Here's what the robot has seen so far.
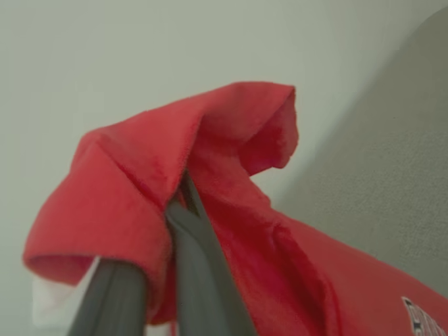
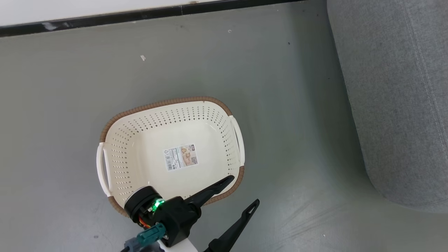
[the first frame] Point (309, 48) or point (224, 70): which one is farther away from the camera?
point (309, 48)

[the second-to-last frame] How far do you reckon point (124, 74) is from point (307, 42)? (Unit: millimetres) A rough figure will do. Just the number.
369

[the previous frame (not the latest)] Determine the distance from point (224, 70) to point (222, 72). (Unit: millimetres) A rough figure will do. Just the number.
5

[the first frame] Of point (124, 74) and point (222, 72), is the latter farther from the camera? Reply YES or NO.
YES

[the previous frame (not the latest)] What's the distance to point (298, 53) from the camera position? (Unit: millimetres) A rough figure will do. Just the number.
613

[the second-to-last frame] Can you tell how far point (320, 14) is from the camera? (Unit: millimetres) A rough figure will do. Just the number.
628

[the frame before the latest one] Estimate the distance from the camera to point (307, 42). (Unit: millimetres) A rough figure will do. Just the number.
623

